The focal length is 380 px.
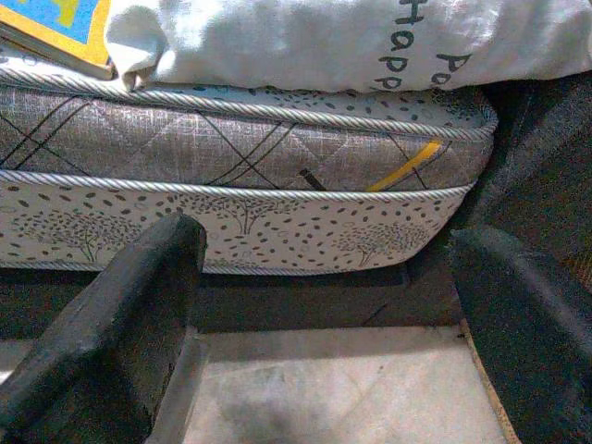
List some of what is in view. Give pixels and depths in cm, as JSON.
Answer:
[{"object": "pale tiled floor", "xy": [325, 389], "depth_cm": 59.1}]

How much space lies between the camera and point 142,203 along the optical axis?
0.304 meters

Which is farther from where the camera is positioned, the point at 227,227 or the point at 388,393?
the point at 388,393

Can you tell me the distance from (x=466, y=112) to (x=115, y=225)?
1.059 feet

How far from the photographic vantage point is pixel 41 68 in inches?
9.58

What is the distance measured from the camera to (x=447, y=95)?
0.340m

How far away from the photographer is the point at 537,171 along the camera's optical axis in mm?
330

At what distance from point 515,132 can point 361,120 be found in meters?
0.144

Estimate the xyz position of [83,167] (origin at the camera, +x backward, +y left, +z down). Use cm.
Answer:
(-26.9, 15.1, -3.6)

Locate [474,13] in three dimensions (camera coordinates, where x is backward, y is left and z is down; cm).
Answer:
(-23.2, -11.0, -12.6)

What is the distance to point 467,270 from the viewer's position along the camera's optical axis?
0.093 m

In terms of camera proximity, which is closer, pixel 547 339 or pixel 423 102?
pixel 547 339

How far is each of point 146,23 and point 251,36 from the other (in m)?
0.062

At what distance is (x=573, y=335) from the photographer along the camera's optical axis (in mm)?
59

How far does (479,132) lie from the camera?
323mm

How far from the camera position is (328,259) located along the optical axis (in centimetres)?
42.4

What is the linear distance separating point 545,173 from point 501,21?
6.10 inches

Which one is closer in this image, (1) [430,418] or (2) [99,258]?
(2) [99,258]
